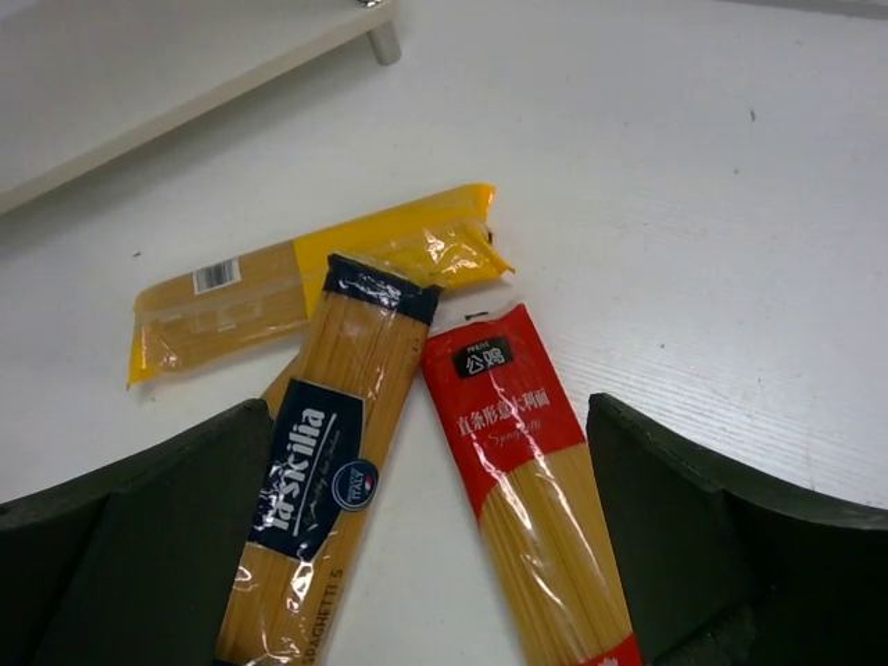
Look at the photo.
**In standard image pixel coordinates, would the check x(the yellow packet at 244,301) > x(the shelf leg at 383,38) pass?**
No.

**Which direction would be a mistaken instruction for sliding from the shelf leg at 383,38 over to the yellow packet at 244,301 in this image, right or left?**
Right.

